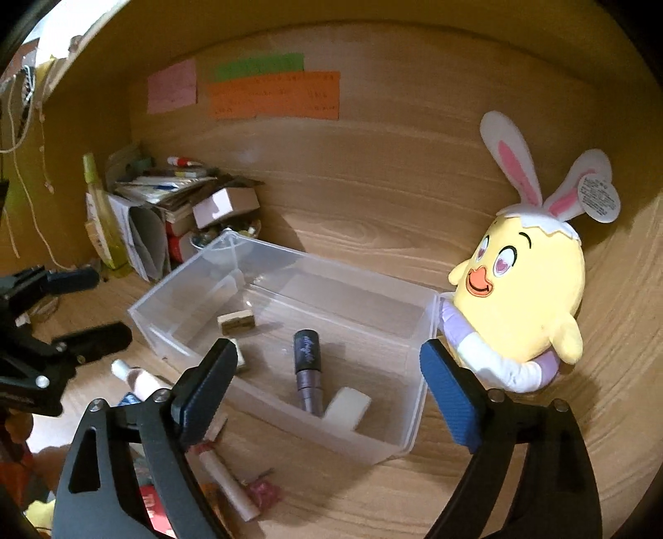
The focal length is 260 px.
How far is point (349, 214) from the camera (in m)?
0.34
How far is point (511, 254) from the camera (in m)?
0.18
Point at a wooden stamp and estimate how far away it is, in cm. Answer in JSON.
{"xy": [235, 323], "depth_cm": 26.1}
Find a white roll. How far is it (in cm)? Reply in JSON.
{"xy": [347, 409], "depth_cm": 18.0}
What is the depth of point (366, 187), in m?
0.31
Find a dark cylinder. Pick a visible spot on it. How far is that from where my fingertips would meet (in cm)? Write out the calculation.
Where the fingertips would meet: pixel (328, 345), depth ≈ 12.9 cm
Dark cylinder: pixel (306, 356), depth ≈ 22.5 cm
Ahead = object depth - fingertip depth = 22.5 - 12.9 = 9.6 cm
Right of the fingertips ≈ -2.0 cm
Down from the fingertips ≈ 3.8 cm
Distance = sqrt(ahead^2 + right^2 + down^2) = sqrt(9.6^2 + (-2.0)^2 + 3.8^2) = 10.5 cm
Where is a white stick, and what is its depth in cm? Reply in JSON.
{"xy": [228, 484], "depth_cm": 14.5}
